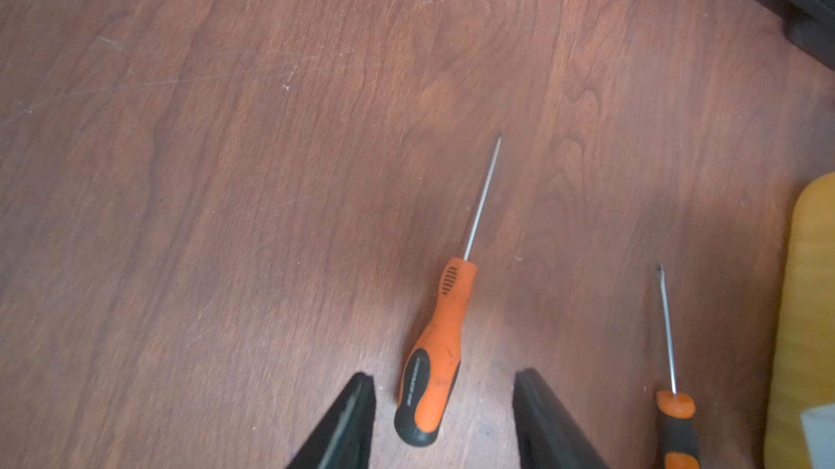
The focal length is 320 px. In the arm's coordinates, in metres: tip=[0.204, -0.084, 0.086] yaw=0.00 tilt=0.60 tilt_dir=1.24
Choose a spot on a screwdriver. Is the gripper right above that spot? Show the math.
Screwdriver: at (433, 362)
Where the gripper would land: (416, 314)
Error right in the picture ~ 0.005 m
Error up in the picture ~ -0.016 m
Picture right, in the arm's axes = (cos(yaw), sin(yaw)) = (cos(0.00), sin(0.00)) = (1.000, 0.000)
Picture up, in the arm's axes = (-sin(yaw), cos(yaw)) = (0.000, 1.000)
Move = error right * picture right + error up * picture up = 0.005 * (1.000, 0.000) + (-0.016) * (0.000, 1.000) = (0.005, -0.016) m
New position = tip + move = (0.204, -0.084) + (0.005, -0.016) = (0.209, -0.100) m
Distance to move = sqrt(0.005**2 + (-0.016)**2) = 0.017 m
Lined up (within 0.02 m)? 0.017 < 0.02, so yes
